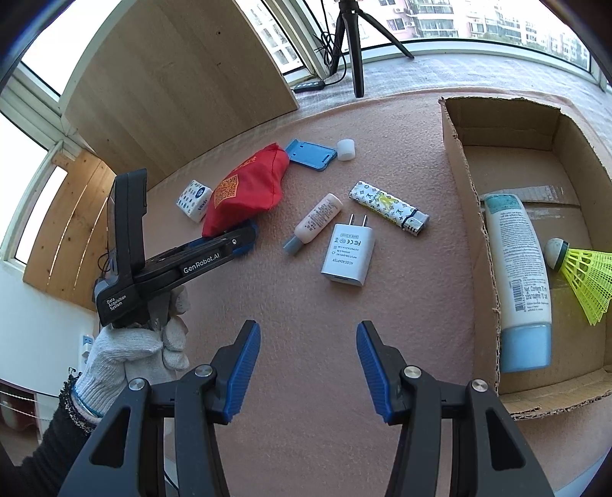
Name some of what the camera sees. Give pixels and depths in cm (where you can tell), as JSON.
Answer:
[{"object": "tube", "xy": [315, 222], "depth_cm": 22.3}, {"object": "yellow shuttlecock", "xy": [581, 275]}, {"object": "lotion bottle", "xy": [518, 279]}, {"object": "cardboard box", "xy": [470, 191], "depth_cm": 12.6}, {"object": "charger", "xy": [348, 254], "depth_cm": 19.0}, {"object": "lighter", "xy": [386, 206], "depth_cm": 20.4}]

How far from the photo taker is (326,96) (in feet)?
1.106

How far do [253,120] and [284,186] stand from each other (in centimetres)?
21.3

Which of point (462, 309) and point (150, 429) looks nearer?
point (150, 429)

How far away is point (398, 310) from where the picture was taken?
178 mm

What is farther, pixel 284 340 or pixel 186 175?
pixel 186 175

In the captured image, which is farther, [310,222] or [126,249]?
[310,222]

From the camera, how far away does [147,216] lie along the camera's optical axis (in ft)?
1.563

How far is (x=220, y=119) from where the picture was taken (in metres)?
0.376

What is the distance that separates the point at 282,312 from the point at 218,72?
1.349 ft

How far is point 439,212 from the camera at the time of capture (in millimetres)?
189

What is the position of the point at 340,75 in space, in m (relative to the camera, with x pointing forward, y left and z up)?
(0.342, -0.064, 0.366)

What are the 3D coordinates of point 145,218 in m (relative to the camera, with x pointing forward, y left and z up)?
(0.479, 0.402, 0.119)

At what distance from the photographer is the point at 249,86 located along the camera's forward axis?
0.319m

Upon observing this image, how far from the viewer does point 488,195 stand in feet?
0.494

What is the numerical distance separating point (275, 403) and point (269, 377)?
27 millimetres

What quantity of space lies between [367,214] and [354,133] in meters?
0.134

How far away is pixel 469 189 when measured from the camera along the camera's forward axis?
0.128 m
